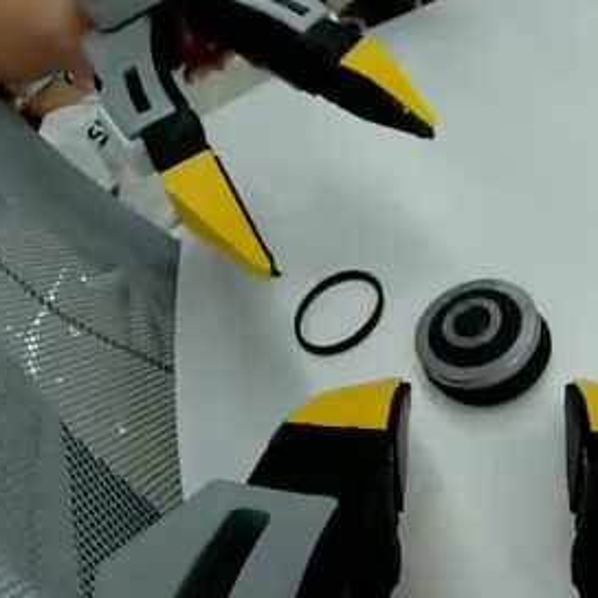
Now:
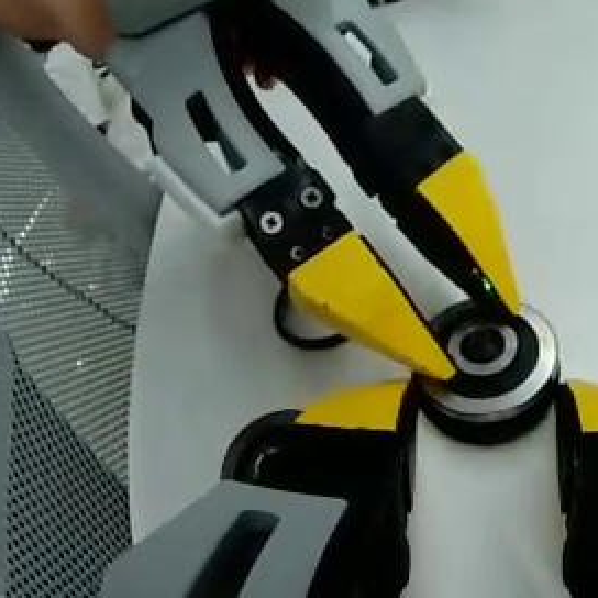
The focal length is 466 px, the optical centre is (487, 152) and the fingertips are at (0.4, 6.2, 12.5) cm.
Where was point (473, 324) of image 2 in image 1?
[463, 304]
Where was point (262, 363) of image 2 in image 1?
[291, 376]
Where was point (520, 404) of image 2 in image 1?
[511, 368]
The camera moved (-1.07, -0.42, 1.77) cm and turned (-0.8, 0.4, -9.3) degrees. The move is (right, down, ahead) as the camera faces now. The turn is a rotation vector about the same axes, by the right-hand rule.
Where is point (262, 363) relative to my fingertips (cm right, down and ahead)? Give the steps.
Match in image 1: (291, 376)
Lens distortion: too large to triangulate
Estimated depth ≈ 14.4 cm
Right of the camera ≈ -8.3 cm
Down from the camera ≈ 7.8 cm
From the fingertips = (right, down, depth) - fingertips = (-8.3, 7.8, 14.4) - (0.4, 6.2, 12.5) = (-8.7, 1.6, 1.9) cm
Between the fingers? no
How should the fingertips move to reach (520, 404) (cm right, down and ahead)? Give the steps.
Match in image 1: (511, 368)
Lens distortion: too large to triangulate
Estimated depth ≈ 11.0 cm
Right of the camera ≈ 0.9 cm
Down from the camera ≈ 6.6 cm
From the fingertips = (right, down, depth) - fingertips = (0.9, 6.6, 11.0) - (0.4, 6.2, 12.5) = (0.5, 0.4, -1.5) cm
Between the fingers? yes
